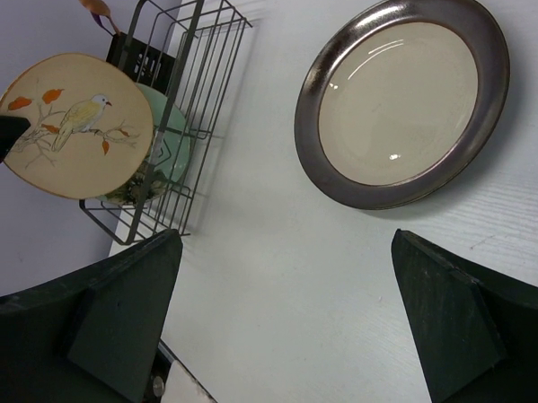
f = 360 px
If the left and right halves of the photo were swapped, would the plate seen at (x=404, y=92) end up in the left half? Yes
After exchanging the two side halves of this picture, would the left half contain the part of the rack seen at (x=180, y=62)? No
